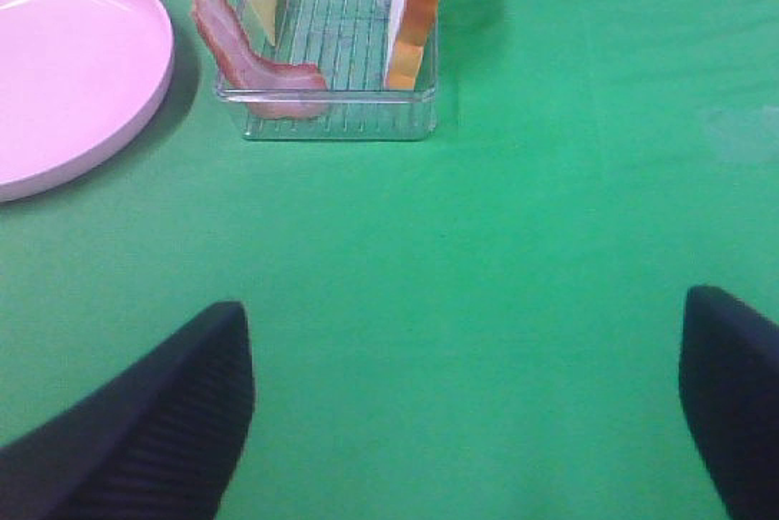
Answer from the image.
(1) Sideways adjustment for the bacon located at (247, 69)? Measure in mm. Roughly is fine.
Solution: 123 millimeters left.
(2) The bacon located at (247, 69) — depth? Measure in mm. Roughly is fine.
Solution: 441 millimeters, roughly.
